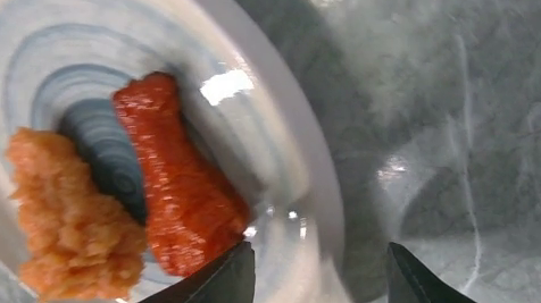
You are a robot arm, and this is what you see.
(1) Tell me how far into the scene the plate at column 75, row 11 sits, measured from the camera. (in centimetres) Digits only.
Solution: 14.6
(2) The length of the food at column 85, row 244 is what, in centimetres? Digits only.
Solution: 6.0
